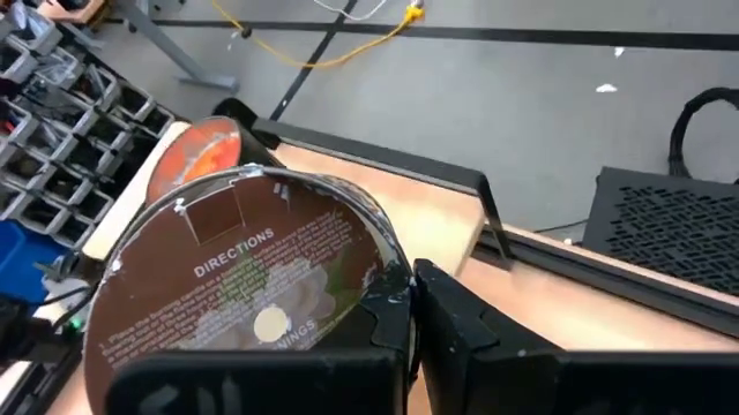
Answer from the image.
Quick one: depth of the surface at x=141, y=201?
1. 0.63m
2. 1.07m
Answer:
1.
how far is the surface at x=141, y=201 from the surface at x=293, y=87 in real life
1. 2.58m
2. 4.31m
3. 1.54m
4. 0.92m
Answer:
3.
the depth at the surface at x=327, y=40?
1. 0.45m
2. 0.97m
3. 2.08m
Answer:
3.
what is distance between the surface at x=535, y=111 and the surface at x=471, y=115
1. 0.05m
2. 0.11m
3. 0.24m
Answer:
3.
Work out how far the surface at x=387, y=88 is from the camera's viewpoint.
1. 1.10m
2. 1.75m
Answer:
2.
